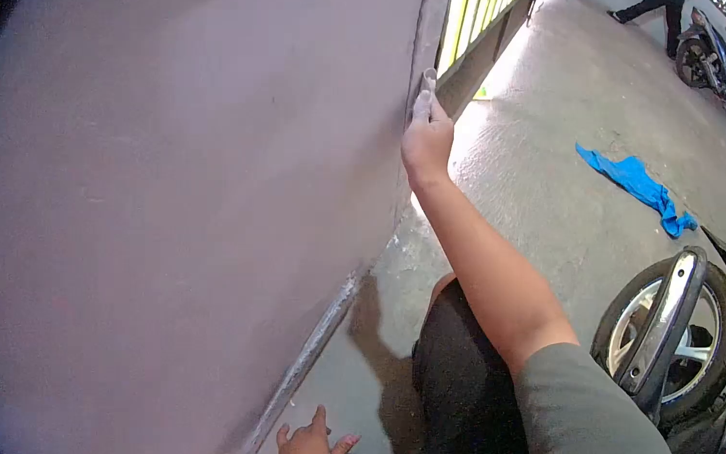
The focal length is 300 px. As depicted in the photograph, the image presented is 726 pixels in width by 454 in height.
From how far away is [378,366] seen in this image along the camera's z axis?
698 mm

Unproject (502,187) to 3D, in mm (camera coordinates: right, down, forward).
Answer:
(438, -132, 870)

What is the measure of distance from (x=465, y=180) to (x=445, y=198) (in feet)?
2.034

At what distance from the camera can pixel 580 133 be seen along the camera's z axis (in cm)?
95.5

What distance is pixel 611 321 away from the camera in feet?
2.030

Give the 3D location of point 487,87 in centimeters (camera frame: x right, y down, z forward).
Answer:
(47.9, -56.9, 102.8)

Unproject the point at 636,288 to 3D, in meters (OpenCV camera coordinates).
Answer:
(0.808, 0.178, 0.595)

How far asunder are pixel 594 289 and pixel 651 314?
38.0 cm

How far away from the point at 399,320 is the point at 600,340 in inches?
24.44

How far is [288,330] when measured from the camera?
543 millimetres

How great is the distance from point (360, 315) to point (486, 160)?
0.638 meters

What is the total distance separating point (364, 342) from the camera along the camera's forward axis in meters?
0.726

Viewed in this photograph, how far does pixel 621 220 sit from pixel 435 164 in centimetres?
98.0

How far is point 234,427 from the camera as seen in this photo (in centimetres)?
45.8

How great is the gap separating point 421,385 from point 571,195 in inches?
33.65

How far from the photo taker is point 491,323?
29.7 centimetres

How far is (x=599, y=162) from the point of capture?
0.899 meters

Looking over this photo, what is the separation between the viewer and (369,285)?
802 mm
